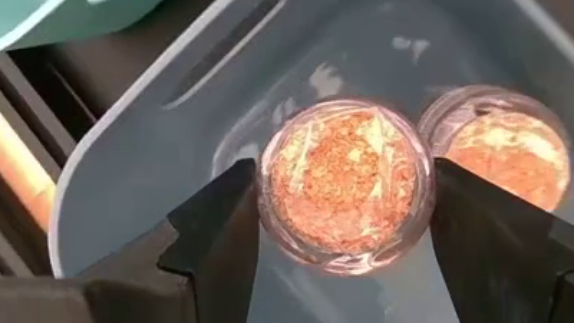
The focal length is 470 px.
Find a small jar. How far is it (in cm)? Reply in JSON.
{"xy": [345, 167], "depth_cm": 9.7}
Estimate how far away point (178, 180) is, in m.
0.17
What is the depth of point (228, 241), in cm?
7.6
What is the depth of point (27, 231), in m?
0.21
